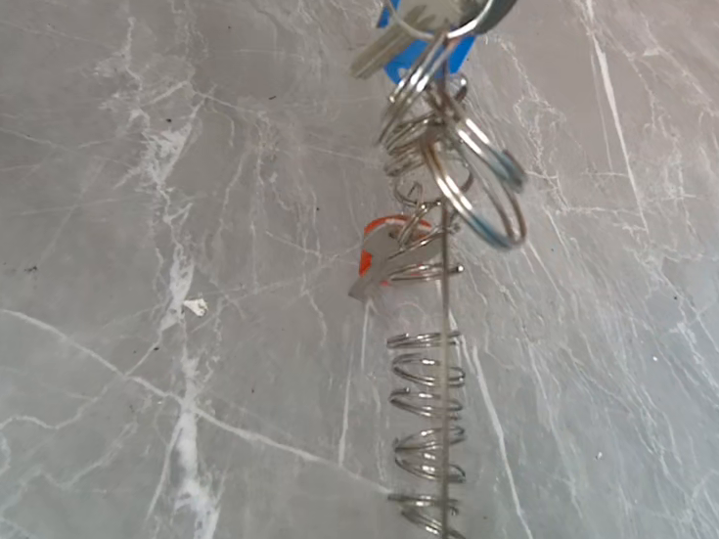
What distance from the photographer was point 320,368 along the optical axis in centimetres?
23.7

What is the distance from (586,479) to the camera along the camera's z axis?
0.771 ft

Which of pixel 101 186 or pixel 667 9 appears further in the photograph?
pixel 667 9

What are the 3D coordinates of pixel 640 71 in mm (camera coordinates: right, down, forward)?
(167, -110, 365)

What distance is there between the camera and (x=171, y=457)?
0.21 meters

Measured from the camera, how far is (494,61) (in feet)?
1.12

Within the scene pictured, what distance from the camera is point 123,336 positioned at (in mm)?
230

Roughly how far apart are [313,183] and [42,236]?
3.86 inches

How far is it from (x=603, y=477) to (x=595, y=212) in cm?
11.8

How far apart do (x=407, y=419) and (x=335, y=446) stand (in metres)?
0.03

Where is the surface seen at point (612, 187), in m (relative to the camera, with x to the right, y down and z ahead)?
(0.127, -0.039, 0.312)

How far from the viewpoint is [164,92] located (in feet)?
0.93

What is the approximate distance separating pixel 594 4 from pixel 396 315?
0.847ft

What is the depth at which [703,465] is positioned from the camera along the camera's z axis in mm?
247

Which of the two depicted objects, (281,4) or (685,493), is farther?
(281,4)

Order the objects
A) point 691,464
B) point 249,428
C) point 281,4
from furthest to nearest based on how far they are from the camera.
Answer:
point 281,4
point 691,464
point 249,428

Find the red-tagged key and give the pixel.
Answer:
(388, 259)

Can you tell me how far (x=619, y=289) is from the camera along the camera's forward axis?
282 mm
